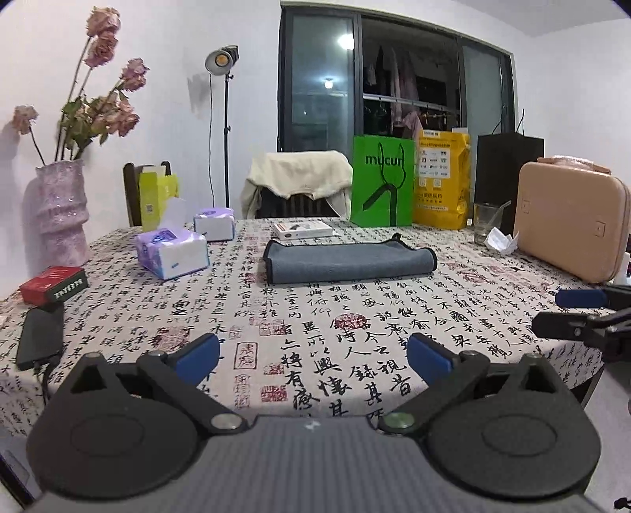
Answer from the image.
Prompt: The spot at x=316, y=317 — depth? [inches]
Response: 14.0

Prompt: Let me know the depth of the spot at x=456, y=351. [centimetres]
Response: 28.0

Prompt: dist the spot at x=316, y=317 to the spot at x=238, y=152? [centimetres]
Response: 187.4

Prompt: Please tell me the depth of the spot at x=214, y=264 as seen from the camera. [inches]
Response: 21.0

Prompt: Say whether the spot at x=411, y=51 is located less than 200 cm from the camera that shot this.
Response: No

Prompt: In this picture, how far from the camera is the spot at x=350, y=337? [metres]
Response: 0.314

